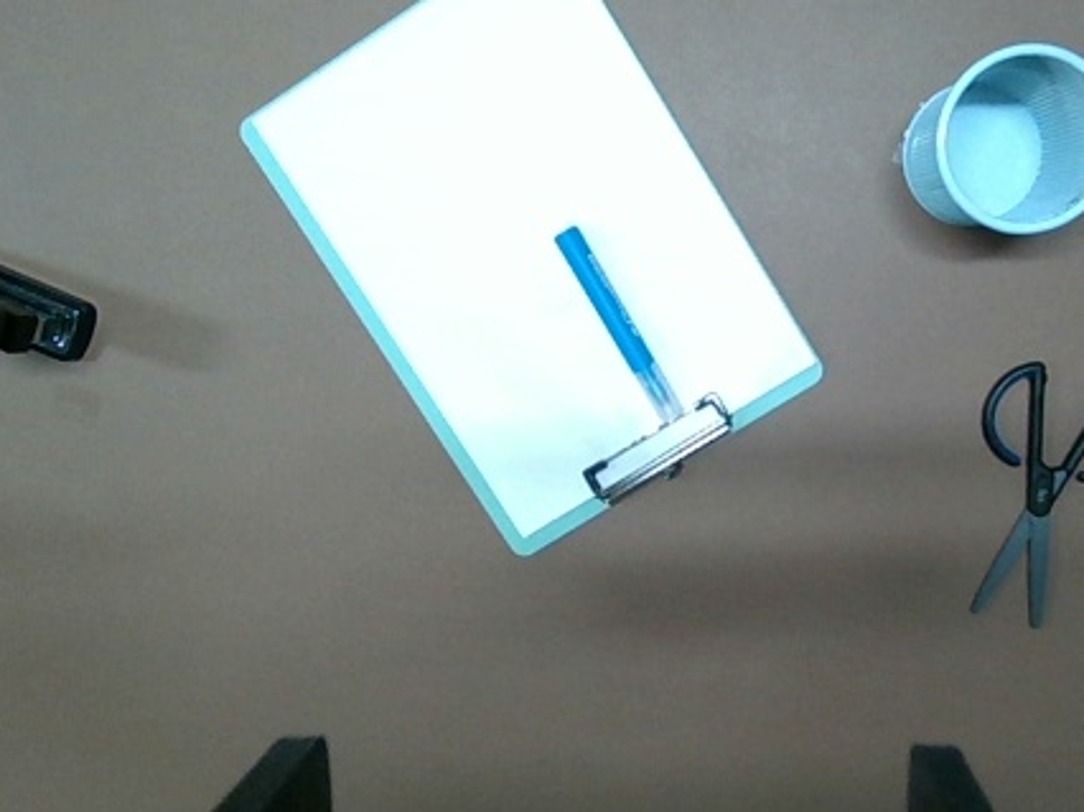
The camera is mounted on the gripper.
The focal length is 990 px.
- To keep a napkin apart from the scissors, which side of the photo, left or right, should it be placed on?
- left
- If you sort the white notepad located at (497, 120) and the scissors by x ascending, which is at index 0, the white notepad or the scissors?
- the white notepad
